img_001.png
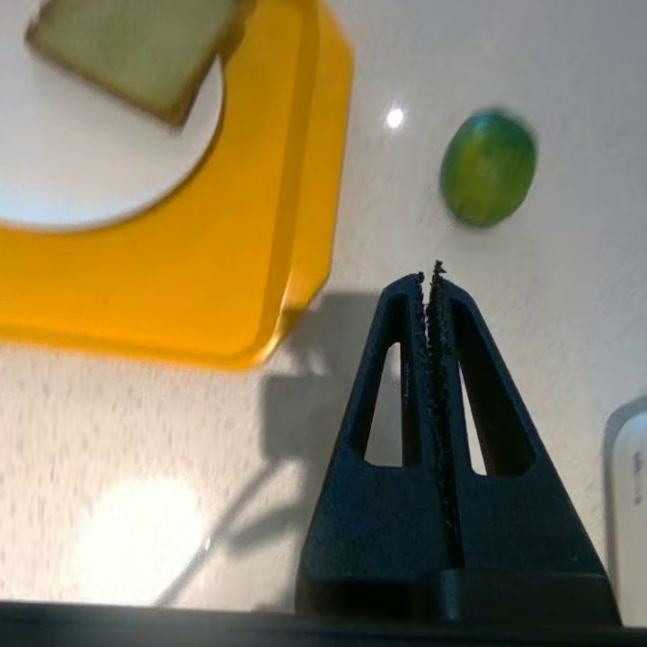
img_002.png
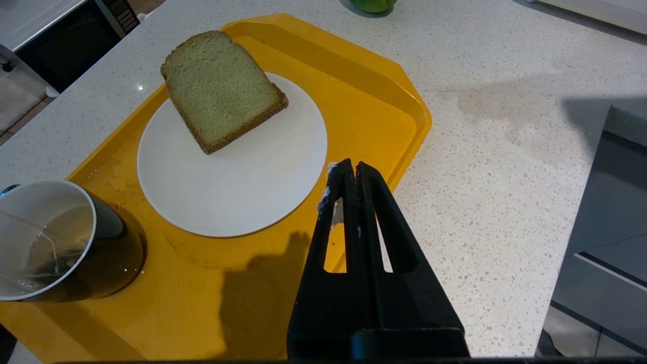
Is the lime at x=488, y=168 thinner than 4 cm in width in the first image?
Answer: Nope
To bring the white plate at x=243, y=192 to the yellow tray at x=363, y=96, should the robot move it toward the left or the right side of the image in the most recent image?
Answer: Right
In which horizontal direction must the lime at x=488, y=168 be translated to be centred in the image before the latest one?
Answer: Left
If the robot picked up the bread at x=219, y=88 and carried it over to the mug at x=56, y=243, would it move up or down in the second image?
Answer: Down
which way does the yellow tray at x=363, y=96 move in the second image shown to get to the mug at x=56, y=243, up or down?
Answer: Down
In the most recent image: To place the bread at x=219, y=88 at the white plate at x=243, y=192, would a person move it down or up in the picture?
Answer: Down
